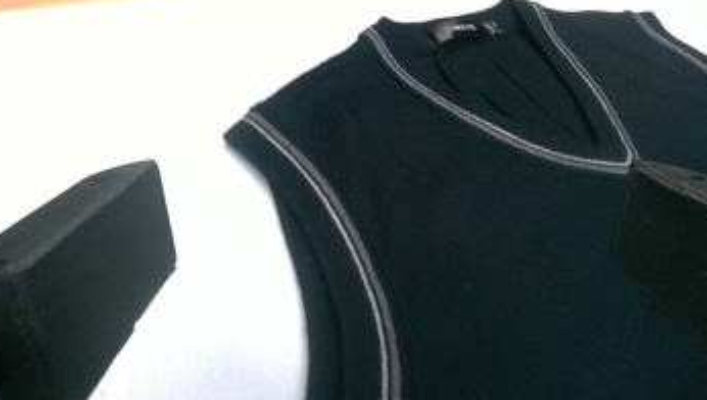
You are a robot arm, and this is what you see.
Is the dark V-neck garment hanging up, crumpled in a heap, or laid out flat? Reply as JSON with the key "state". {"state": "laid out flat"}
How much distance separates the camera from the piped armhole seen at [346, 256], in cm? 19.9 centimetres.
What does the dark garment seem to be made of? Knitted fabric
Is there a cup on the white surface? No, there isn't one.
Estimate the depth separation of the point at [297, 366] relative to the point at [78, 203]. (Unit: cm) 9.6 centimetres.
